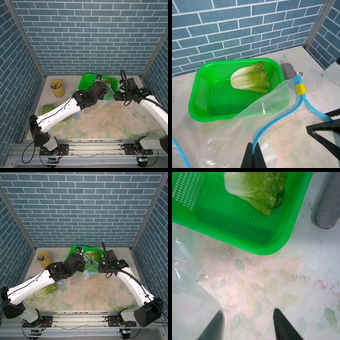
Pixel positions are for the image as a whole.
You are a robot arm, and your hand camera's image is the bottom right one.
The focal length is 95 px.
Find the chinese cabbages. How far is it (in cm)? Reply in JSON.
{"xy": [254, 189], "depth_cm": 24.6}
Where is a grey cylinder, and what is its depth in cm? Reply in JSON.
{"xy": [333, 199], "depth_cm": 24.9}
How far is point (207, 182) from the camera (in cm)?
35.3
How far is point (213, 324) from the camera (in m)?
0.074
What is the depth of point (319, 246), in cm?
27.8
